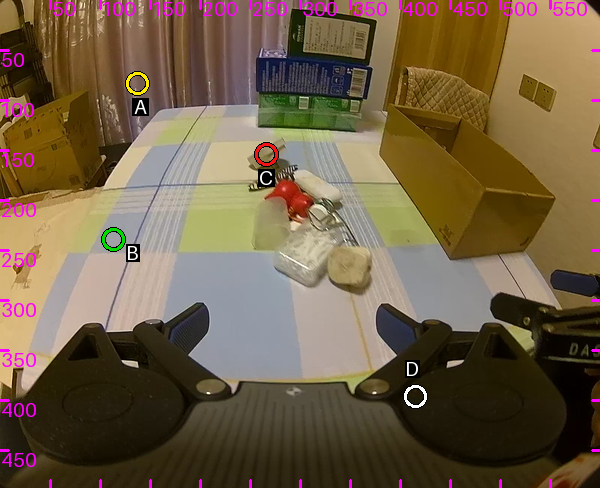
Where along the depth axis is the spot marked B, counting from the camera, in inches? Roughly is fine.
14 inches.
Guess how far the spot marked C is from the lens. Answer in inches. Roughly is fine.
19 inches.
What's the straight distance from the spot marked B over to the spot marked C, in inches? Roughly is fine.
12 inches.
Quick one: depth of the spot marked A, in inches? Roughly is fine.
51 inches.
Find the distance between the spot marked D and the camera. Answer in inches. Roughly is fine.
2 inches.
